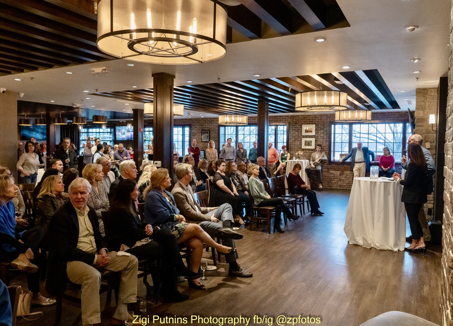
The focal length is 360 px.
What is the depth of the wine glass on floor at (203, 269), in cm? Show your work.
Edges: (204, 260), (203, 280)
Physical span ≈ 24.1 cm
Span in pixels = √((204 - 203)² + (280 - 260)²) = 20 px
Depth = focal length × physical span / span in pixels = 360 × 24.1 / 20 = 433.8 cm
